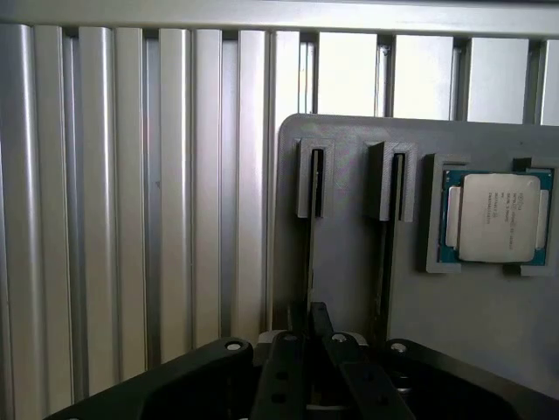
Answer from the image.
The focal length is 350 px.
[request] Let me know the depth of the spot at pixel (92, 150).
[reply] 17.6 centimeters.
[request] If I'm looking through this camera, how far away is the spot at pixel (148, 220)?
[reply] 18.1 centimeters.
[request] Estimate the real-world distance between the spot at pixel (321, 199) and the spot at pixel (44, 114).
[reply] 14.8 centimeters.
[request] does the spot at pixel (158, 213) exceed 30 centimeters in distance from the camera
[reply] No.
